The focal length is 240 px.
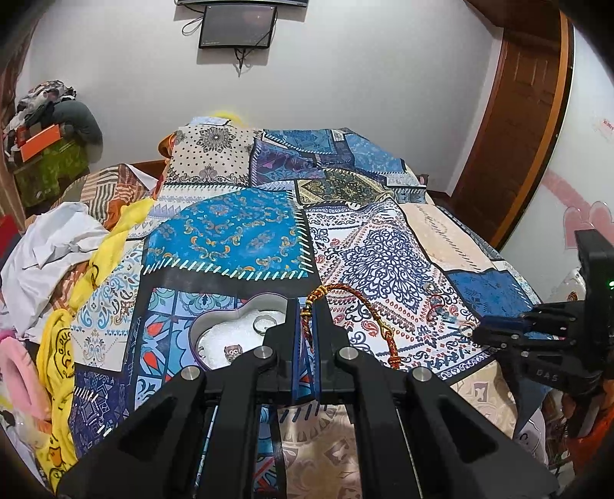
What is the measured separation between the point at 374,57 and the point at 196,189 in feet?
4.756

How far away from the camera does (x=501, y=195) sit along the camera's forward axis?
1.356m

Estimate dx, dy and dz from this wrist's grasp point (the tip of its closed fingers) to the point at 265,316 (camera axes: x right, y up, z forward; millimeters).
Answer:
(-39, -29, 80)

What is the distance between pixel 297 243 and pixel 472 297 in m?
0.242

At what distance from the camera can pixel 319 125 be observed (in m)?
1.420

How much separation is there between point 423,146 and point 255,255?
1937 mm

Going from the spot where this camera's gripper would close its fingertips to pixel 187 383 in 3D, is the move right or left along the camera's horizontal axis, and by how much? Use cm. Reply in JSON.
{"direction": "left", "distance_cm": 3.8}

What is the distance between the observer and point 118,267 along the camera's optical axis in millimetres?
226

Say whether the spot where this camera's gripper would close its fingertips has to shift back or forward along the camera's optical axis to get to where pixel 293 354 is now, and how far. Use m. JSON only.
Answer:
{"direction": "back", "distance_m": 0.049}

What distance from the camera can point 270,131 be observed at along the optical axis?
2.523 feet

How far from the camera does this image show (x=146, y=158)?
4.008ft

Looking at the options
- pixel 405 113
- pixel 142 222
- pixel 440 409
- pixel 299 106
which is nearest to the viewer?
pixel 440 409

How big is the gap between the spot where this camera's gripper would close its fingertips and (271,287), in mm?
143

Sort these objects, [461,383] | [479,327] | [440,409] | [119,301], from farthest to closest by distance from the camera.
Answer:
1. [119,301]
2. [479,327]
3. [461,383]
4. [440,409]

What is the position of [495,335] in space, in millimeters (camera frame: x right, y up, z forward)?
(170, -80, 151)

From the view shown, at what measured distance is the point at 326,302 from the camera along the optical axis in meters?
0.117

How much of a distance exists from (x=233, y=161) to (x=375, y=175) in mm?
414

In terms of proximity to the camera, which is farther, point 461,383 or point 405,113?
point 405,113

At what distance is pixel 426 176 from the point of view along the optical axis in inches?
63.56

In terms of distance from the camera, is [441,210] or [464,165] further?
[464,165]

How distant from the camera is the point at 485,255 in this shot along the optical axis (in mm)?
343

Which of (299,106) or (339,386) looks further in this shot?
(299,106)

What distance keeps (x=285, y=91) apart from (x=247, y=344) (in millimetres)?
1462

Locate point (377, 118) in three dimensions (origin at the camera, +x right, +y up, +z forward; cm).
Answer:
(49.4, 91.9, 145.6)

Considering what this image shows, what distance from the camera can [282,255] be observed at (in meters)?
0.305

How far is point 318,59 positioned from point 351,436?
160.6 centimetres

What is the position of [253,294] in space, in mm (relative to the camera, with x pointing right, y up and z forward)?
(-60, -53, 256)
